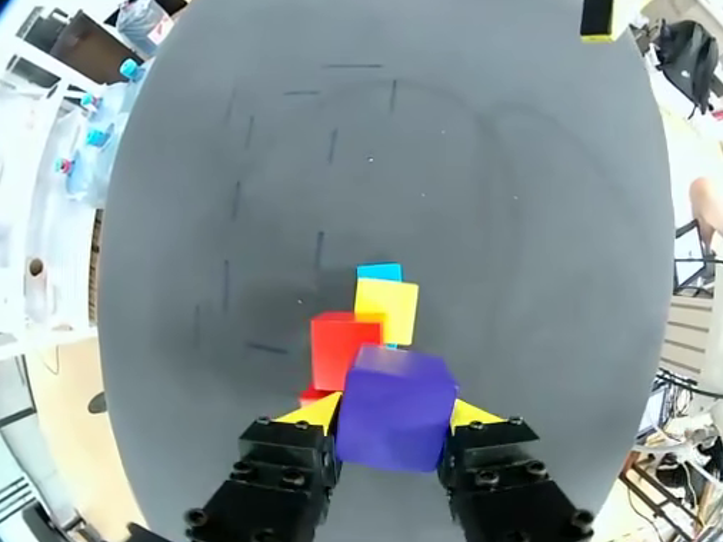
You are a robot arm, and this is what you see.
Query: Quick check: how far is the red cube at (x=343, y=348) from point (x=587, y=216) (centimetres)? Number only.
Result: 24.9
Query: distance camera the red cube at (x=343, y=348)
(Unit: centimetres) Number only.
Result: 11.9
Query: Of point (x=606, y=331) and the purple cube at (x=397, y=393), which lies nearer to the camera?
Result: purple cube at (x=397, y=393)
